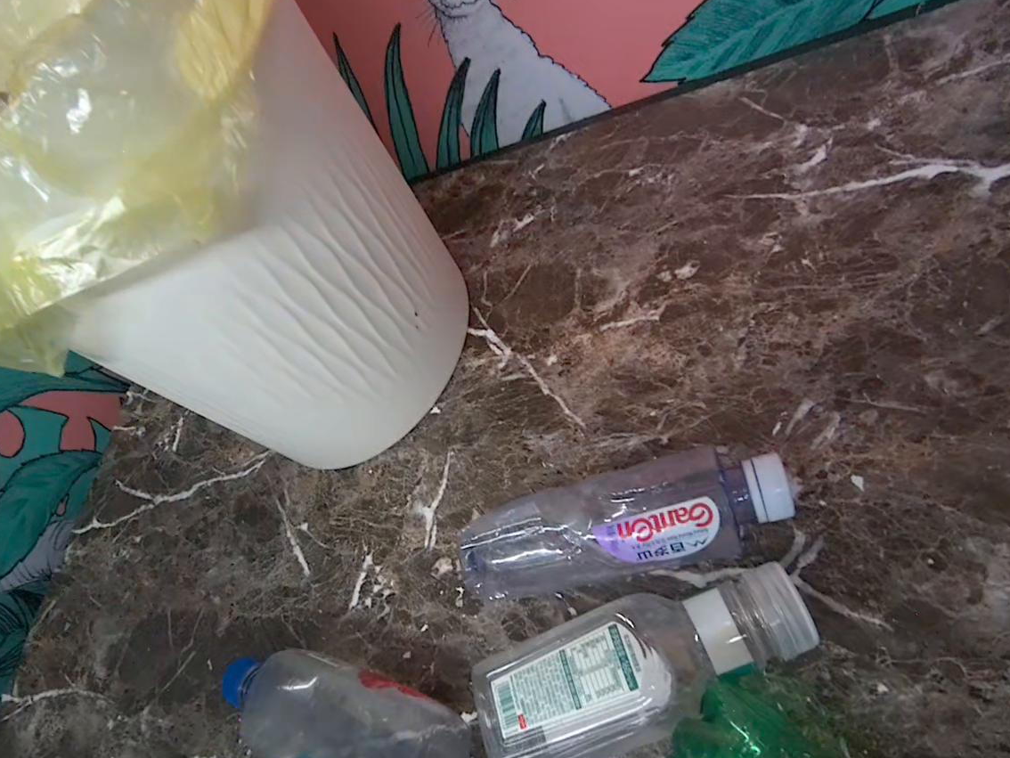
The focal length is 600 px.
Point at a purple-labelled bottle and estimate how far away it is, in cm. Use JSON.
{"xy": [663, 513], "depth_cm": 30.4}
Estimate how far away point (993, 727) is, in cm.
25.5
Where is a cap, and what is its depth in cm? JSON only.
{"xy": [769, 484], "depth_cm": 29.5}
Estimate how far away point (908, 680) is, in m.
0.274
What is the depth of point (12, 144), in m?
0.236
